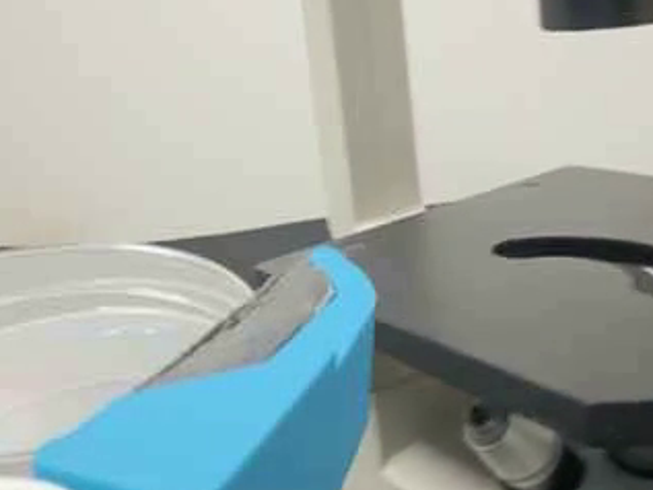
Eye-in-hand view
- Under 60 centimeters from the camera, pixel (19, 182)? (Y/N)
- N
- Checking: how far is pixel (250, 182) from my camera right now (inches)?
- 43.3 inches
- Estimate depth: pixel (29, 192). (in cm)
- 111.1 centimeters
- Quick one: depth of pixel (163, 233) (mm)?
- 1126 millimeters
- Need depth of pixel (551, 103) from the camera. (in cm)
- 101.3 centimeters
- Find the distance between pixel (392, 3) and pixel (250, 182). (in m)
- 0.721 meters
